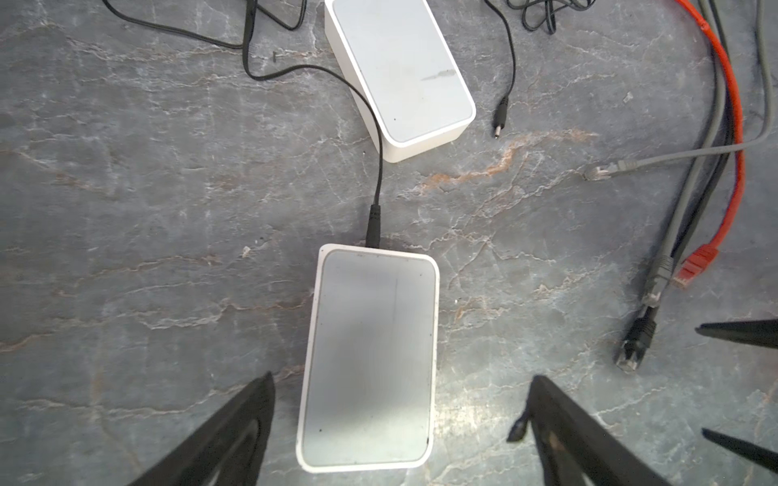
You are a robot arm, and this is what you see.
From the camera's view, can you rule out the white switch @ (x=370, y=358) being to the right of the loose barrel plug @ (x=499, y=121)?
yes
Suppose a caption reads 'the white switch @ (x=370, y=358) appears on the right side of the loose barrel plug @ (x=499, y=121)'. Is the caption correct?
no
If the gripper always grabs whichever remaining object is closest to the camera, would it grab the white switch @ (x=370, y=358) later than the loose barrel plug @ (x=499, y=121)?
no
